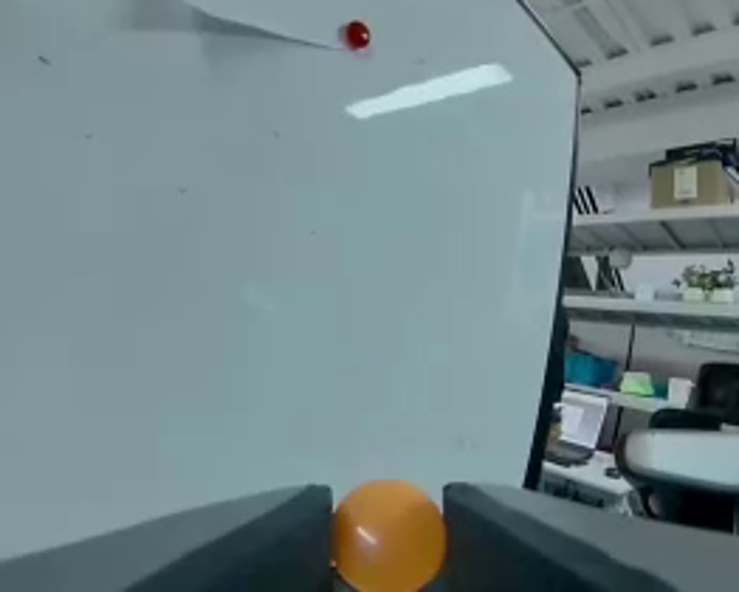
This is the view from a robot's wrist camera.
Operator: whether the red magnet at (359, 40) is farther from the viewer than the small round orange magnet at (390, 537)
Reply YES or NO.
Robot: YES.
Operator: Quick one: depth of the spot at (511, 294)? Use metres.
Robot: 0.641 m.
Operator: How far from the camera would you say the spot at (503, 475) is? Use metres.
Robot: 0.667 m.
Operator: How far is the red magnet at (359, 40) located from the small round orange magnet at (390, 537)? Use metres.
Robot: 0.456 m.
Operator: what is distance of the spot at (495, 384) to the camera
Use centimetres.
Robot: 62.6 cm.
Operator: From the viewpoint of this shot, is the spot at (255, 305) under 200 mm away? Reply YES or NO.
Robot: NO.
